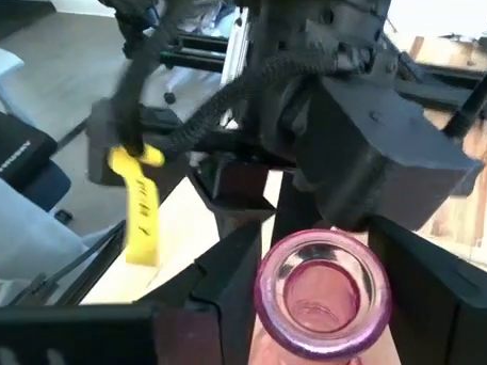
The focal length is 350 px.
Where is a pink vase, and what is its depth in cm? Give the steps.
Position in the image: (323, 289)
Endpoints: (255, 297), (390, 297)
Span in pixels = 390 - 255 = 135 px
True span ≈ 3.3 cm
Depth = focal length × true span / span in pixels = 350 × 3.3 / 135 = 8.6 cm
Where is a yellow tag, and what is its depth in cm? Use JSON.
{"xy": [143, 190], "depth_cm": 10.8}
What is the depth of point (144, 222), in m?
0.100
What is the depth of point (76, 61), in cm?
240.9
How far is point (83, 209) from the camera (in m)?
1.450
